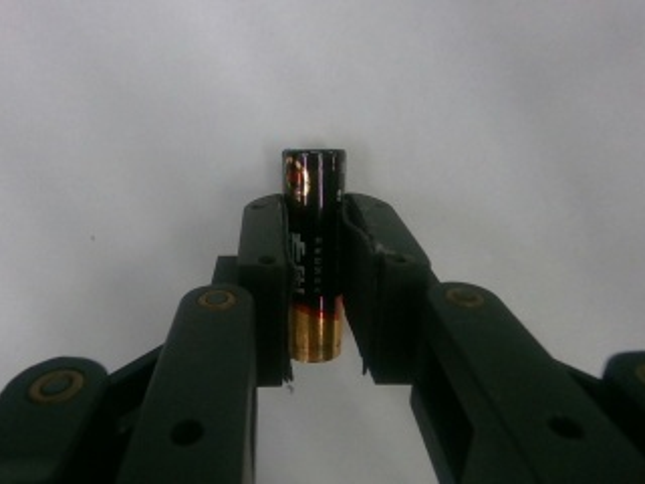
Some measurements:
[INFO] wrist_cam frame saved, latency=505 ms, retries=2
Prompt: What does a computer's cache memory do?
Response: It keeps often-used data close to the processor so it can be reached quickly.

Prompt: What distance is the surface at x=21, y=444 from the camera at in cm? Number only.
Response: 4.7

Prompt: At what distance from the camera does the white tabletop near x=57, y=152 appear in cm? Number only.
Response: 10.3

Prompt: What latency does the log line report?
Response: The log line reports a latency of 505 ms.

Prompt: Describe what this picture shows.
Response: A dark two-fingered gripper is holding a black and gold battery over a plain, pale surface.

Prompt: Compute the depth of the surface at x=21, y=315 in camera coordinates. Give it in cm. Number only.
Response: 11.0

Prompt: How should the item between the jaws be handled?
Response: Hold it firmly by its sides without crushing or puncturing it, and keep metal from bridging its two ends.

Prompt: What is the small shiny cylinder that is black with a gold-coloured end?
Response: It is a battery.

